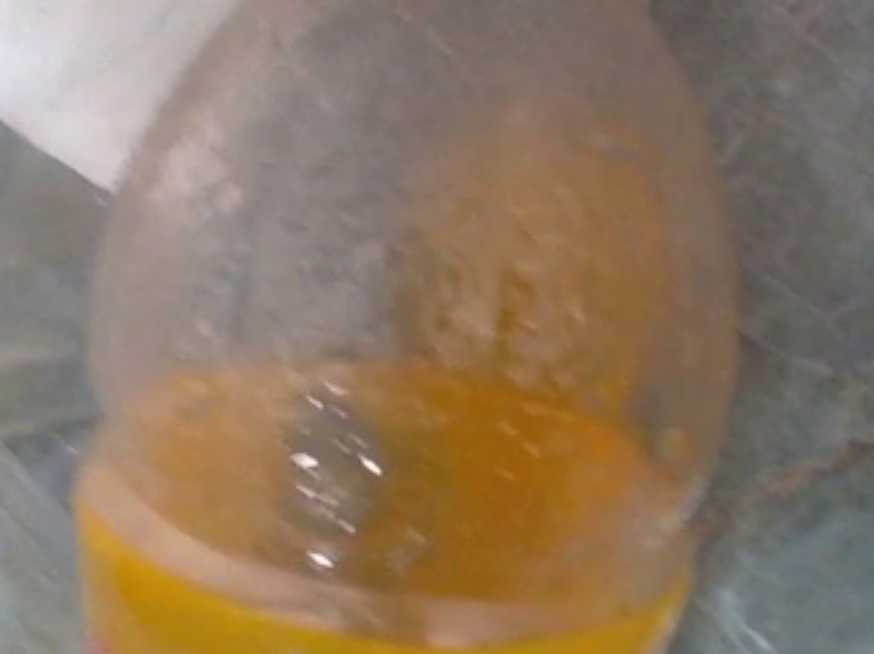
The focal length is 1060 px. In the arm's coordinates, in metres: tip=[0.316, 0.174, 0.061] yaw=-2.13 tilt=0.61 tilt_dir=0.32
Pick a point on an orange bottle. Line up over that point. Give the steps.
Orange bottle: pixel (416, 370)
Going straight down, the gripper lands at: (484, 596)
Gap right in the picture ≈ -0.003 m
Gap up in the picture ≈ 0.020 m
Picture right, in the arm's axes = (cos(yaw), sin(yaw)) = (cos(-2.13), sin(-2.13)) = (-0.531, -0.848)
Picture up, in the arm's axes = (-sin(yaw), cos(yaw)) = (0.848, -0.531)
Move = gap right × picture right + gap up × picture up = -0.003 × (-0.531, -0.848) + 0.020 × (0.848, -0.531) = (0.019, -0.008) m
New position = tip + move = (0.316, 0.174) + (0.019, -0.008) = (0.335, 0.166) m
Length of the move = √(0.019² + (-0.008)²) = 0.021 m
Already lined up (within 0.02 m)? 0.021 ≥ 0.02, so no
